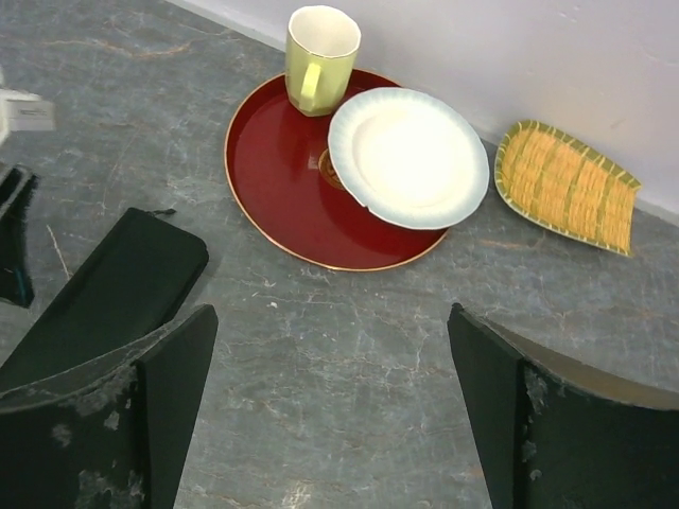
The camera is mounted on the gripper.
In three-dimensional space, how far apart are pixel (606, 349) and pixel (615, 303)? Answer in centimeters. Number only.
6.8
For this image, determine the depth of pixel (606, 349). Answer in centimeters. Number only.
50.8
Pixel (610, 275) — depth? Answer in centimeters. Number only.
55.2
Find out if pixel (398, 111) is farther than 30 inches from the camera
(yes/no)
no
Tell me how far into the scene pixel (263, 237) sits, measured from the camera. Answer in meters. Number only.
0.482
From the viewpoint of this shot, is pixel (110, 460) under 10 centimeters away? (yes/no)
yes
